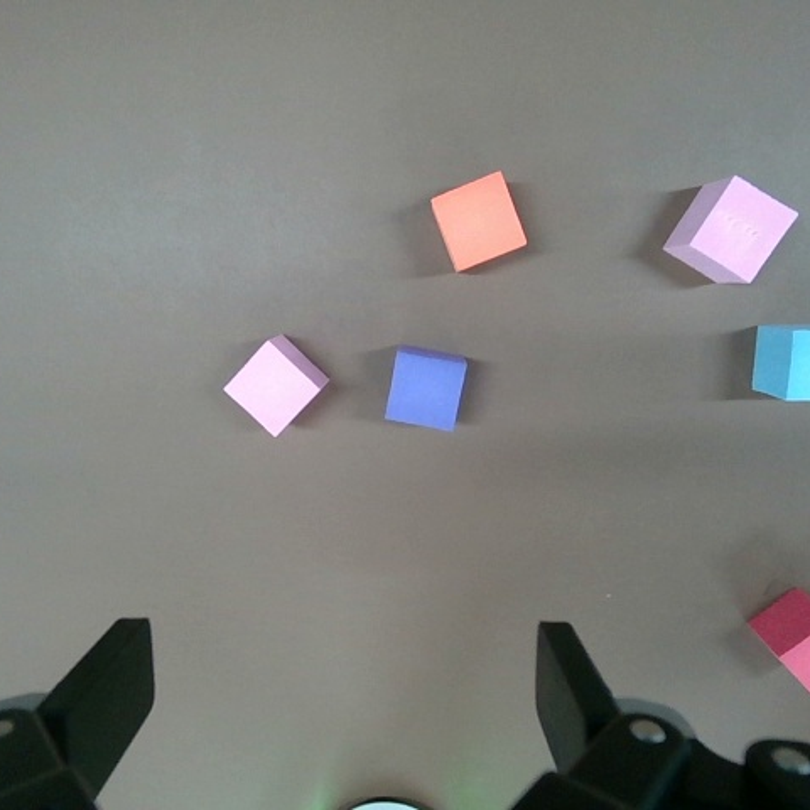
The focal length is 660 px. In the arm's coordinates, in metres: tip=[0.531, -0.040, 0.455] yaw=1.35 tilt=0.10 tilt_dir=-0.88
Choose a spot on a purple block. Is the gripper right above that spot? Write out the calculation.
Purple block: at (426, 388)
Where the gripper would land: (400, 408)
Gap right in the image ≈ 0.022 m
Gap up in the image ≈ 0.016 m
Image right, in the arm's axes = (cos(yaw), sin(yaw)) = (cos(1.35), sin(1.35)) = (0.219, 0.976)
Image up, in the arm's axes = (-sin(yaw), cos(yaw)) = (-0.976, 0.219)
Move = gap right × image right + gap up × image up = 0.022 × (0.219, 0.976) + 0.016 × (-0.976, 0.219) = (-0.011, 0.025) m
Goal = tip + move = (0.531, -0.040) + (-0.011, 0.025) = (0.520, -0.015) m
Distance to move = √((-0.011)² + 0.025²) = 0.027 m
Lined up (within 0.02 m)? 0.027 ≥ 0.02, so no
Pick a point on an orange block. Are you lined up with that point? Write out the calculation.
Orange block: at (480, 221)
Where the gripper would land: (400, 408)
Gap right in the image ≈ 0.066 m
Gap up in the image ≈ 0.152 m
Image right, in the arm's axes = (cos(yaw), sin(yaw)) = (cos(1.35), sin(1.35)) = (0.219, 0.976)
Image up, in the arm's axes = (-sin(yaw), cos(yaw)) = (-0.976, 0.219)
Move = gap right × image right + gap up × image up = 0.066 × (0.219, 0.976) + 0.152 × (-0.976, 0.219) = (-0.134, 0.098) m
Goal = tip + move = (0.531, -0.040) + (-0.134, 0.098) = (0.397, 0.058) m
Distance to move = √((-0.134)² + 0.098²) = 0.166 m
Lined up (within 0.02 m)? 0.166 ≥ 0.02, so no
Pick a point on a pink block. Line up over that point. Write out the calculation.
Pink block: at (277, 385)
Where the gripper would land: (400, 408)
Gap right in the image ≈ -0.105 m
Gap up in the image ≈ 0.020 m
Image right, in the arm's axes = (cos(yaw), sin(yaw)) = (cos(1.35), sin(1.35)) = (0.219, 0.976)
Image up, in the arm's axes = (-sin(yaw), cos(yaw)) = (-0.976, 0.219)
Move = gap right × image right + gap up × image up = -0.105 × (0.219, 0.976) + 0.020 × (-0.976, 0.219) = (-0.043, -0.098) m
Goal = tip + move = (0.531, -0.040) + (-0.043, -0.098) = (0.488, -0.138) m
Distance to move = √((-0.043)² + (-0.098)²) = 0.107 m
Lined up to begin with (within 0.02 m)? 0.107 ≥ 0.02, so no
